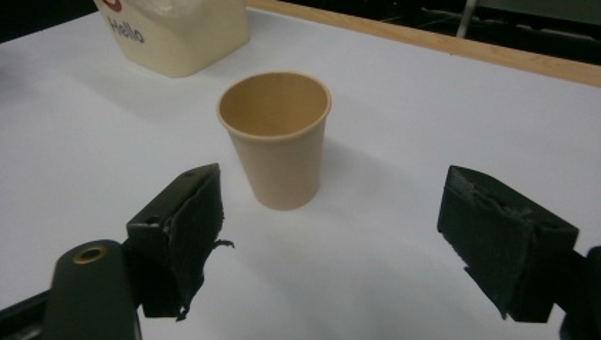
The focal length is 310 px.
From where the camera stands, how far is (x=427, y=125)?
11.75 inches

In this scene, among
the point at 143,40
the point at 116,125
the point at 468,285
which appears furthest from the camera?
the point at 143,40

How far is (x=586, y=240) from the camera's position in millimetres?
208

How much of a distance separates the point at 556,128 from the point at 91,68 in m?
0.549

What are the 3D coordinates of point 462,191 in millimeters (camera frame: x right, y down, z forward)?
(44, 6, 84)

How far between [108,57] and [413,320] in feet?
1.626

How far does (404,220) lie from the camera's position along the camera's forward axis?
0.744ft

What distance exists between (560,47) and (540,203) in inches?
73.96

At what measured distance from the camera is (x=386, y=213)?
0.232 m

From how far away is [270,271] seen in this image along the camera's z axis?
0.206 m

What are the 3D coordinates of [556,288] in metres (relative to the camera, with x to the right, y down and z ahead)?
(0.056, 0.026, 0.066)

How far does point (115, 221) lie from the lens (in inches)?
9.47

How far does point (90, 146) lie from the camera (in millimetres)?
305

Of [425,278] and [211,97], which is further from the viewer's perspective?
[211,97]

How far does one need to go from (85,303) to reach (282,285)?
15.9 centimetres

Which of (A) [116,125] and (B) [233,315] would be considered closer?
(B) [233,315]

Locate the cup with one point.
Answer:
(277, 136)

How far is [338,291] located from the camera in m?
0.195
